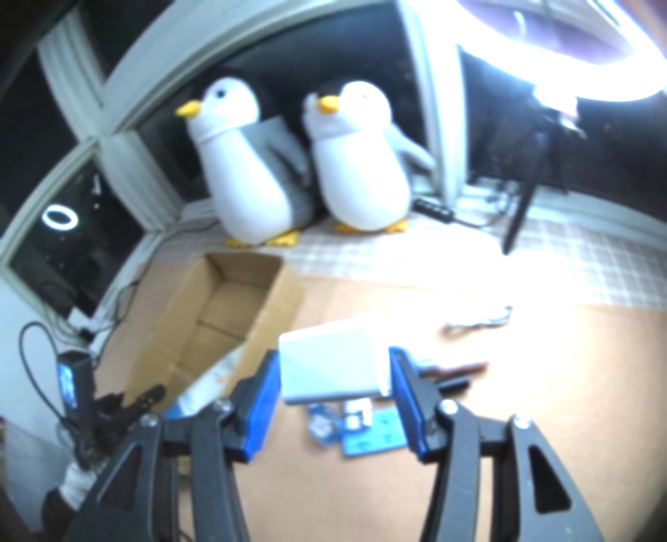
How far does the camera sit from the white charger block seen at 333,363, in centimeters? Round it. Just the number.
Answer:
10
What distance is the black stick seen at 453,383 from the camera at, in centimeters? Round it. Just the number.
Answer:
20
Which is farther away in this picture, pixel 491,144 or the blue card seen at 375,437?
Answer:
pixel 491,144
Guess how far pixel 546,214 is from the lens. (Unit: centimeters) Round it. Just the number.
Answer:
29
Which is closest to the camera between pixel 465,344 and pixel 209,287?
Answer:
pixel 465,344
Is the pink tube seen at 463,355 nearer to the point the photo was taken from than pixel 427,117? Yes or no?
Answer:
Yes.
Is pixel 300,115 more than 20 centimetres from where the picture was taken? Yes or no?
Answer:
Yes.
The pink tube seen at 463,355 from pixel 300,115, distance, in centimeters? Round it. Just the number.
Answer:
40
